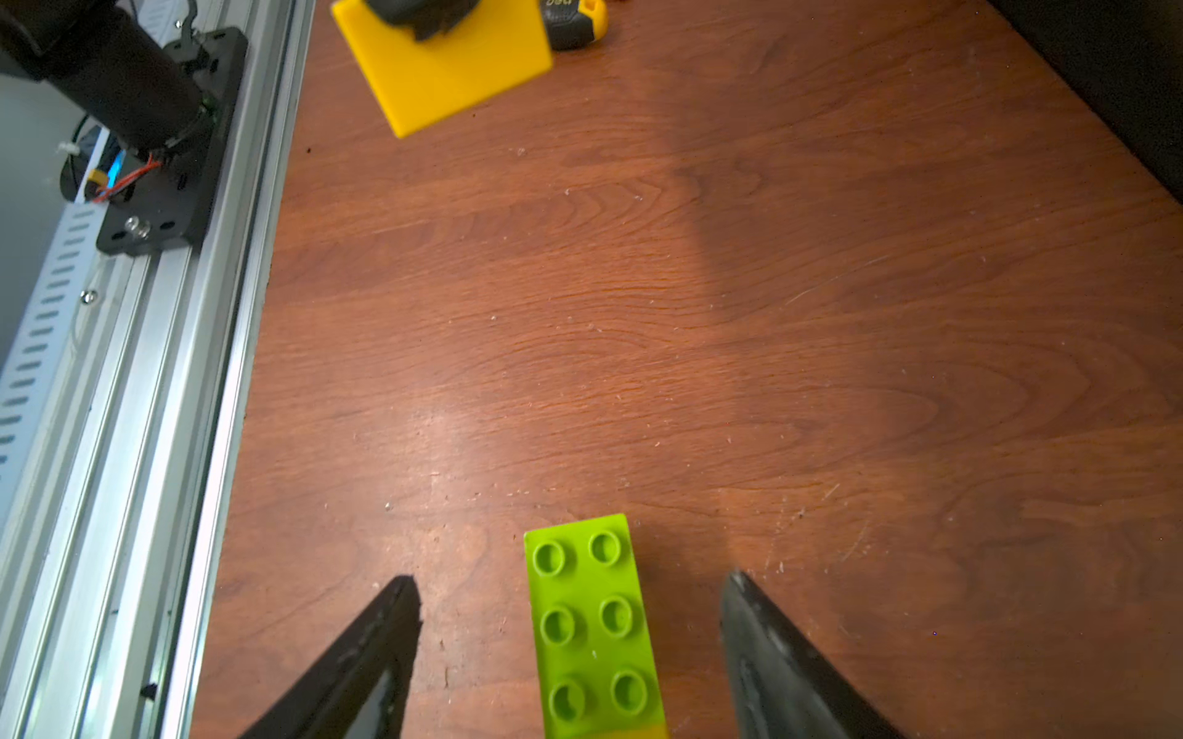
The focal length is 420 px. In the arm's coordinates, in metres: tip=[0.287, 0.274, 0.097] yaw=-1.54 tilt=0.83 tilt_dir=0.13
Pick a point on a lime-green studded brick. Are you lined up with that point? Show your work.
Lime-green studded brick: pixel (597, 673)
Spot straight below the gripper: (583, 586)
Offset right in the picture ≈ 0.004 m
Offset up in the picture ≈ -0.019 m
Picture right, in the arm's axes = (cos(yaw), sin(yaw)) = (cos(-1.54), sin(-1.54)) = (0.031, -1.000)
Picture up, in the arm's axes = (-sin(yaw), cos(yaw)) = (1.000, 0.031)
Move = offset right × picture right + offset up × picture up = 0.004 × (0.031, -1.000) + (-0.019) × (1.000, 0.031) = (-0.019, -0.005) m
Goal = tip + move = (0.287, 0.274) + (-0.019, -0.005) = (0.268, 0.269) m
Length of the move = √((-0.019)² + (-0.005)²) = 0.01965 m
Lined up (within 0.02 m)? 0.01965 < 0.02, so yes
